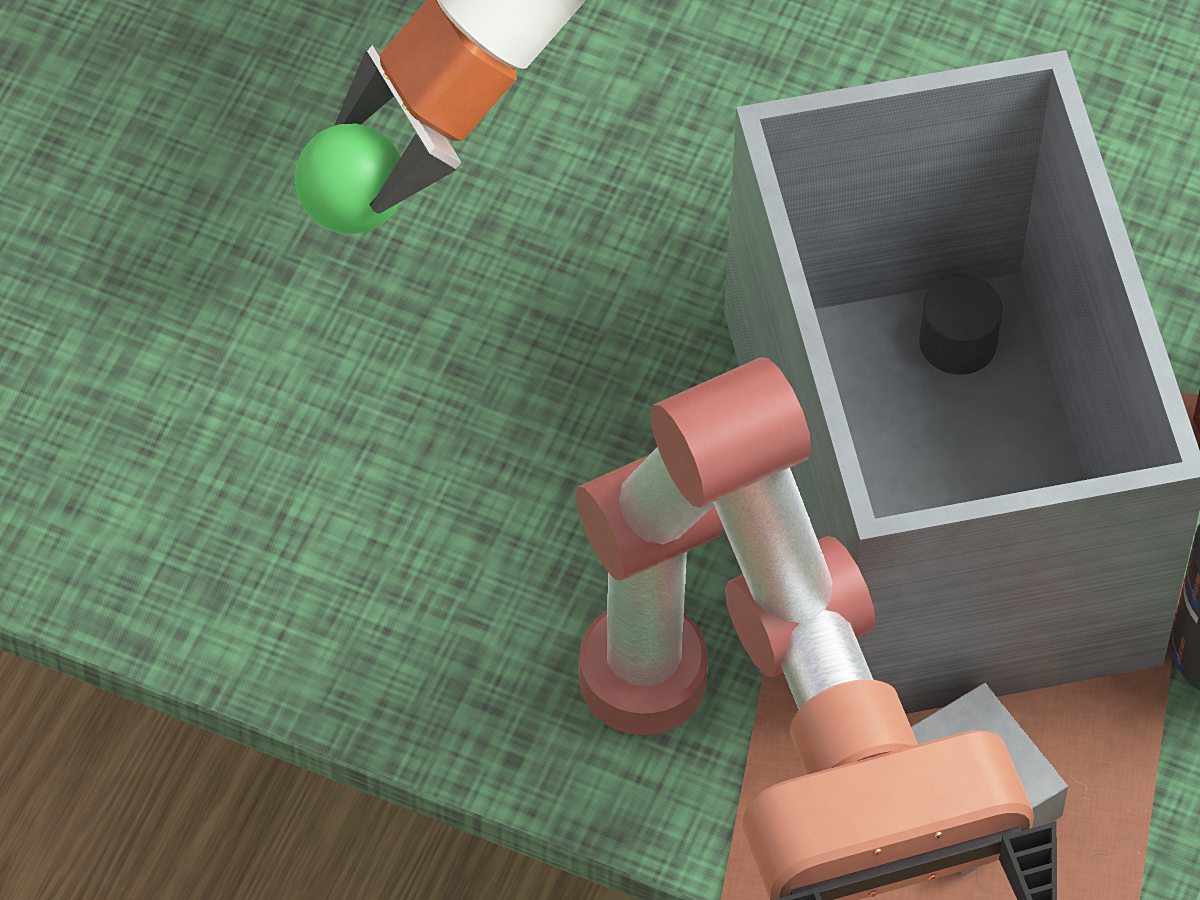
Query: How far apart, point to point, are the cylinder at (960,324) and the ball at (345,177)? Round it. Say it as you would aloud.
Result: thirty-nine centimetres
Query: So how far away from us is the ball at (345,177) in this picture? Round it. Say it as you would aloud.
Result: two hundred seventy-six centimetres
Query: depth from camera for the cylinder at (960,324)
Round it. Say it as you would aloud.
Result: two hundred eighty-five centimetres
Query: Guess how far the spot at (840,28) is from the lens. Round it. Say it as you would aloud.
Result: three hundred two centimetres
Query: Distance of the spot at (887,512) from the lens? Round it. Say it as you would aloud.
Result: two hundred eighty-two centimetres
